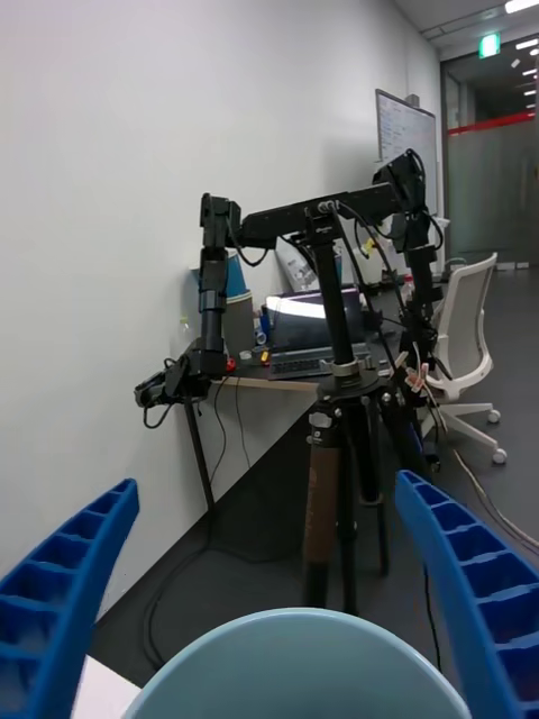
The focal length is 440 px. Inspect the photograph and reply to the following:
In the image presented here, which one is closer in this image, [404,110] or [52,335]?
[52,335]

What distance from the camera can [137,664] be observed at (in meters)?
1.289

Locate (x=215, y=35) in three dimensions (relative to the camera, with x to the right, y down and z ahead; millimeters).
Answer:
(-214, -1407, 1870)

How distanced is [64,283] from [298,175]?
1.652 meters

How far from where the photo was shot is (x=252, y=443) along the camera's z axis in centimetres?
221.5

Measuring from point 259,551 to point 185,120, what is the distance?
170.6 centimetres

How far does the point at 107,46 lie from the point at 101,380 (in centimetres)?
109.6

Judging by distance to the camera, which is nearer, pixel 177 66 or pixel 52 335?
pixel 52 335

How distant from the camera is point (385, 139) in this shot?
2902 millimetres

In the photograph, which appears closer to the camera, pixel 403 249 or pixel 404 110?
pixel 403 249

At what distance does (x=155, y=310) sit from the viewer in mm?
1655

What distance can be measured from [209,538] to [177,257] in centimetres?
112.7

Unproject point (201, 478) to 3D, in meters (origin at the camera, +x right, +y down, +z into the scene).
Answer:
(-0.270, 0.490, 1.884)

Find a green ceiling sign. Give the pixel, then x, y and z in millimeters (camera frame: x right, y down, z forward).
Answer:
(486,46), at (2590, -3697, 5089)

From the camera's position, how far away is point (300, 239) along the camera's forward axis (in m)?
0.655

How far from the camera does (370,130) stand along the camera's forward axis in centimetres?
344.4

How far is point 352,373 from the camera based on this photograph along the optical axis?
0.695 meters

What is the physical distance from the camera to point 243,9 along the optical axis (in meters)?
2.029
